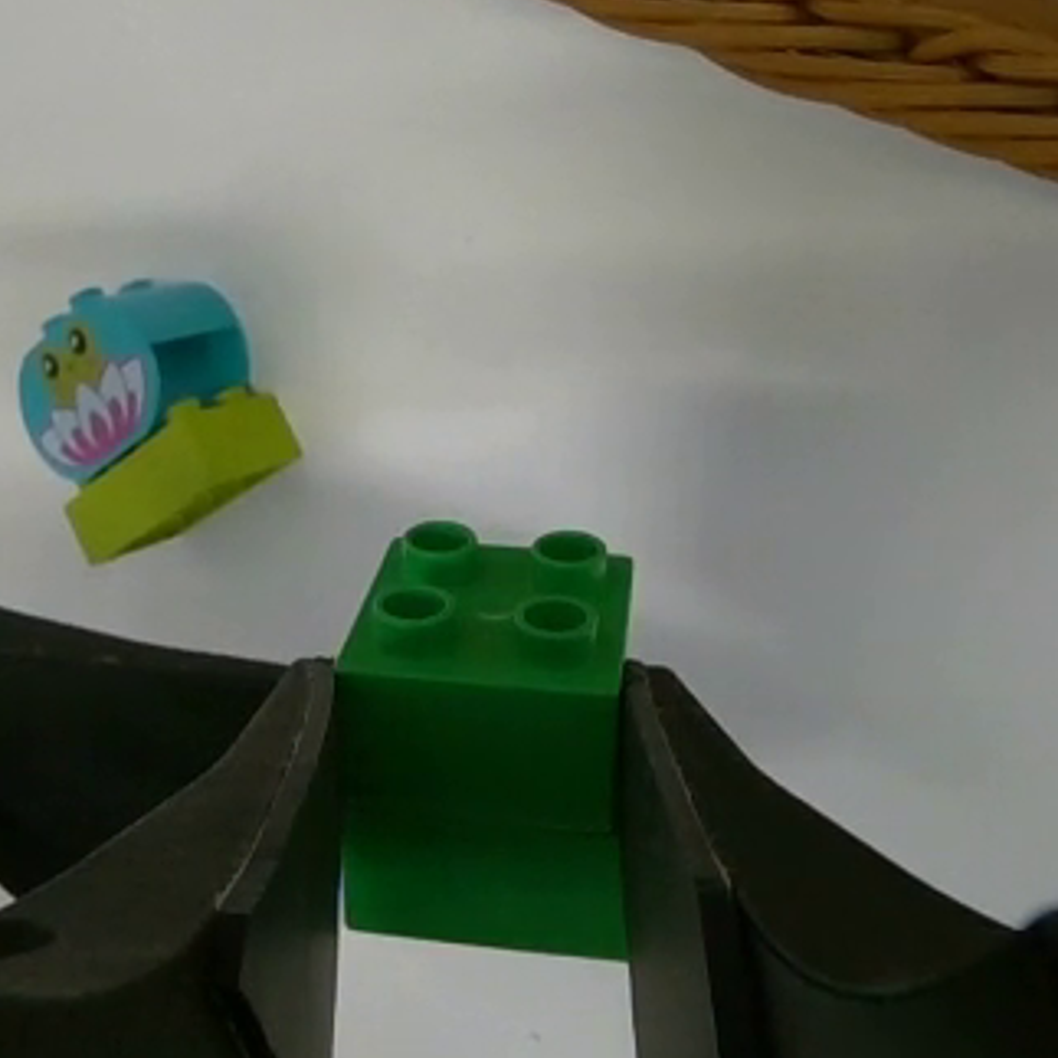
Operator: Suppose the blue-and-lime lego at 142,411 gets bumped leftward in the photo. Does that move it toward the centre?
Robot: no
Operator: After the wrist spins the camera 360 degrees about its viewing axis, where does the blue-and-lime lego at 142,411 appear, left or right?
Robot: left
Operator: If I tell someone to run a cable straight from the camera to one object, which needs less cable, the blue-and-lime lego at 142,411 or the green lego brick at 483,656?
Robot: the green lego brick
